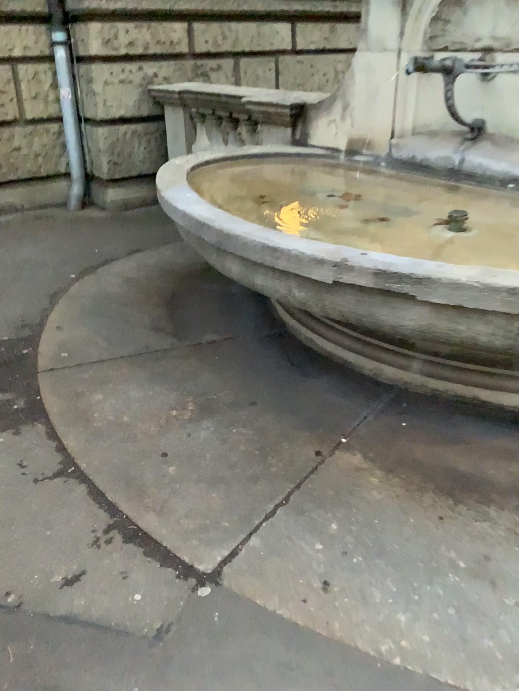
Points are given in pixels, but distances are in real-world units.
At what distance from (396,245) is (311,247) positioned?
4.54 feet

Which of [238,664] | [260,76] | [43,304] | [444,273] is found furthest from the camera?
[260,76]

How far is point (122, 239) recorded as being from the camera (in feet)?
15.6

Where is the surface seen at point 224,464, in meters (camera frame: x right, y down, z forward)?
(-0.13, 0.45, 2.25)

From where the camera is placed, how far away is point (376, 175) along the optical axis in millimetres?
3419

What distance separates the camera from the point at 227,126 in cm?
471

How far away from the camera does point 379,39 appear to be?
3.20 metres

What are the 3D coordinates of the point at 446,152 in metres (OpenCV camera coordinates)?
(0.97, -1.00, 3.06)

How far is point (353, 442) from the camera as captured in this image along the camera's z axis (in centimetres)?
235

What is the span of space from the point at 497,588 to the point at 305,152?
267 cm

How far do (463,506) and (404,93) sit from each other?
2231 mm

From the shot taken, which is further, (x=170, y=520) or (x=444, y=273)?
(x=170, y=520)

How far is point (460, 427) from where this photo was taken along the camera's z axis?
2429 mm

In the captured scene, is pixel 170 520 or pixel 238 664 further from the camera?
pixel 170 520

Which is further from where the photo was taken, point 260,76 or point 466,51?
point 260,76

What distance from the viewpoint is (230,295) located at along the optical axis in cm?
364

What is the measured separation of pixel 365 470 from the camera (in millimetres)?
2194

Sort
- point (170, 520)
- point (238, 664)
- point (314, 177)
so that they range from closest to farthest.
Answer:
1. point (238, 664)
2. point (170, 520)
3. point (314, 177)

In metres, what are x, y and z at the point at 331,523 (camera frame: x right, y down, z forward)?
(0.23, 0.58, 1.96)

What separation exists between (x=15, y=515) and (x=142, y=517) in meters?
0.43

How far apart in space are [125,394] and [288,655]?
144 centimetres

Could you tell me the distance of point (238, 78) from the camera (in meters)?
4.79

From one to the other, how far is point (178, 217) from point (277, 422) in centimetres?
96
